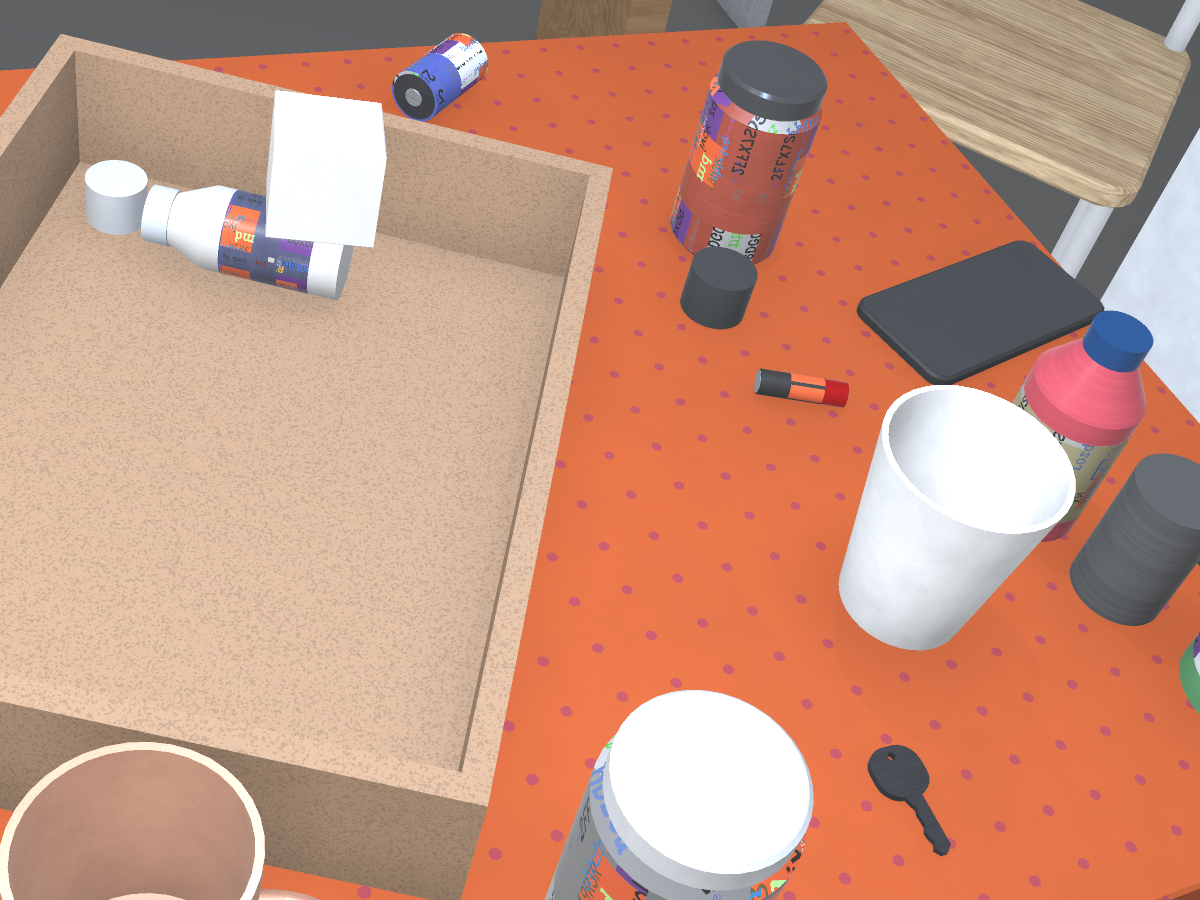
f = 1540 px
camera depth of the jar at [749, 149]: 33.3 inches
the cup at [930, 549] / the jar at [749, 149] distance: 11.0 inches
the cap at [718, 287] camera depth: 33.5 inches
